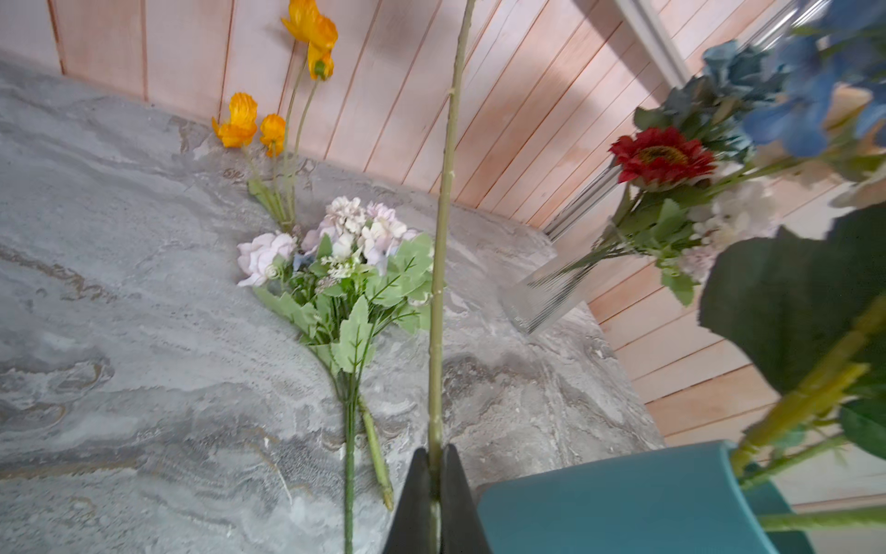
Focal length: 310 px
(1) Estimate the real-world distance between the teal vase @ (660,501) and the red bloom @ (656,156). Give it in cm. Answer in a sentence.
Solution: distance from the teal vase @ (660,501) to the red bloom @ (656,156) is roughly 31.2 cm
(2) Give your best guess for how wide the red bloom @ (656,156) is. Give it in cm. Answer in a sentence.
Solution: The real-world width of the red bloom @ (656,156) is close to 8.7 cm.
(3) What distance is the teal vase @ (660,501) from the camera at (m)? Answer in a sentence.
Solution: From the lens, the teal vase @ (660,501) is about 0.183 m away.
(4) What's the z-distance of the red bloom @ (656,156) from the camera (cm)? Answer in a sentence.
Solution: Seen from the camera, the red bloom @ (656,156) lies at a depth of 33.6 cm.
